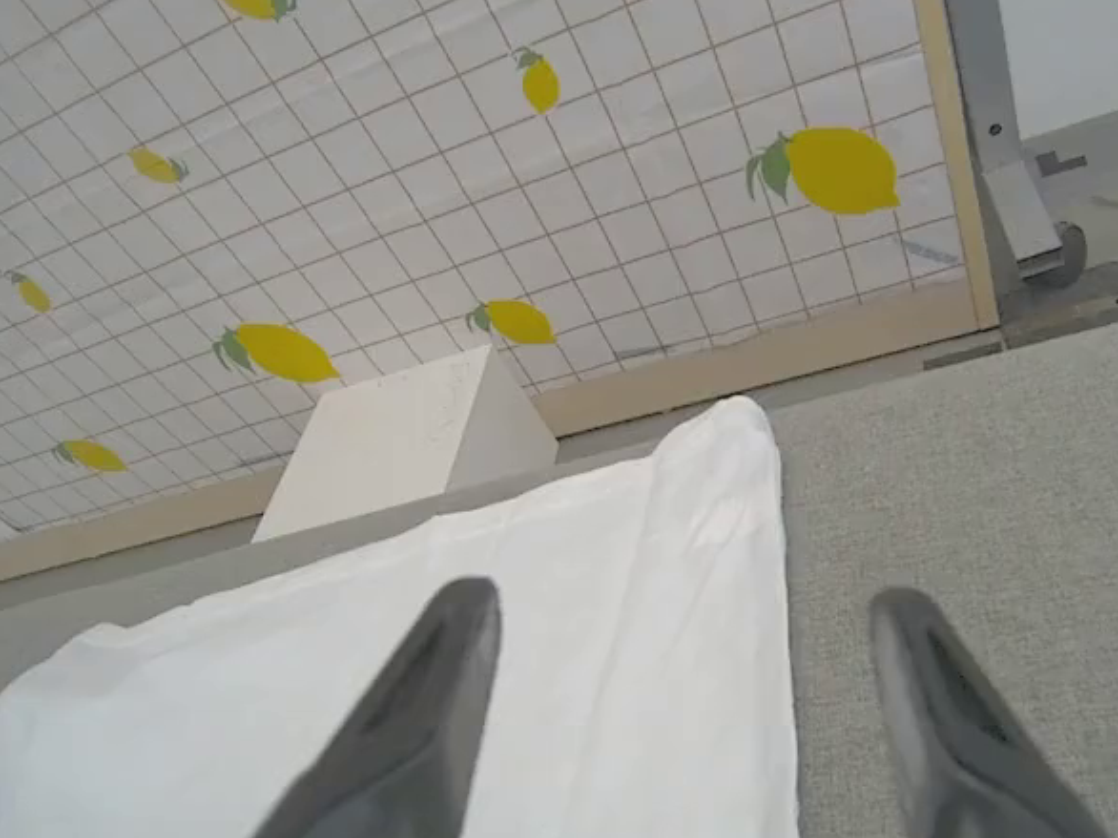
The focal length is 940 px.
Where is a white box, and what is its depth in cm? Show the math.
Location: (418, 434)
Opposite edges: (287, 466), (531, 403)
Size in pixels = √((531 − 287)² + (466 − 403)²) = 252 px
True size ≈ 25.6 cm
Distance = focal length × true size / size in pixels = 940 × 25.6 / 252 = 95.5 cm
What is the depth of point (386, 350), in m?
0.968
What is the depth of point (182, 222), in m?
0.870
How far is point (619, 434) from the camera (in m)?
1.004
